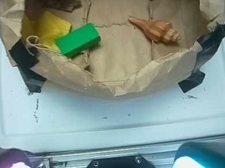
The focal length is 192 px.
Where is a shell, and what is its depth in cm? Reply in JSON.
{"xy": [156, 29], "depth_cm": 27.1}
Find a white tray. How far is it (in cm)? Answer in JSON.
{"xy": [122, 119], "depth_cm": 29.1}
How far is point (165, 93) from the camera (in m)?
0.293
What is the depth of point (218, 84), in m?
0.292
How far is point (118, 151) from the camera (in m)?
0.287
